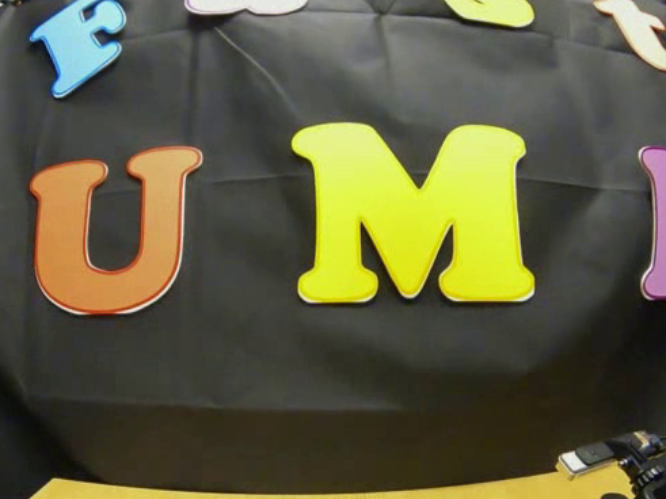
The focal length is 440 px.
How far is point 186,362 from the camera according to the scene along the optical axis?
549mm

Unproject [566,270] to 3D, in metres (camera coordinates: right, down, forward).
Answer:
(0.345, 0.015, 0.582)

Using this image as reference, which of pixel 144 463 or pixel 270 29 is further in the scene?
pixel 270 29

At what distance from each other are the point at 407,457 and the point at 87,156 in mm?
716

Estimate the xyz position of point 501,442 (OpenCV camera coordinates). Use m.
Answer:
(0.268, 0.316, 0.567)

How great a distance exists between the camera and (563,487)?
0.53m

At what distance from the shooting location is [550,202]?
1.975 feet

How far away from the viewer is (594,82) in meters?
0.61

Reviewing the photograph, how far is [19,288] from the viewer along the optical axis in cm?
55.0

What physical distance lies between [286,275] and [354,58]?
41.0 cm

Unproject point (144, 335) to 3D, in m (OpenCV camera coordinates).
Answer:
(-0.262, 0.127, 0.552)

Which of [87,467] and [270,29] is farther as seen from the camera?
[270,29]

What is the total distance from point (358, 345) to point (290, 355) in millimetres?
94

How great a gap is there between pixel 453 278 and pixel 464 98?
1.070ft

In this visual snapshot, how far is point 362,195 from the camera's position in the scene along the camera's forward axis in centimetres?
59.8

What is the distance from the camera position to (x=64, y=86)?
0.61 metres

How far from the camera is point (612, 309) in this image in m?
0.58

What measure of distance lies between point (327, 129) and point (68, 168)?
1.311 feet

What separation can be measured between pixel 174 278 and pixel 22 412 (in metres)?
0.37

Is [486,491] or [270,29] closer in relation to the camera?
[486,491]

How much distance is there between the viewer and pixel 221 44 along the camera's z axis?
2.097 ft
